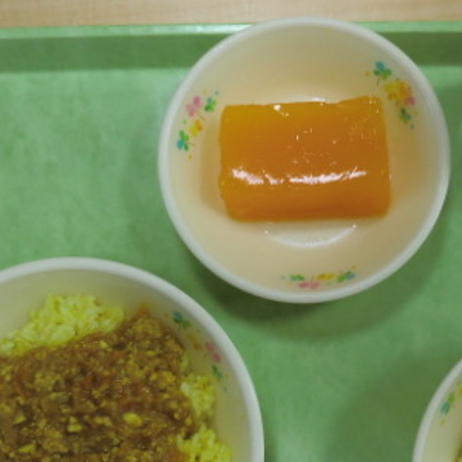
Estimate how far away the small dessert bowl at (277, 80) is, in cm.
33.6
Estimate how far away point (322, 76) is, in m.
0.316
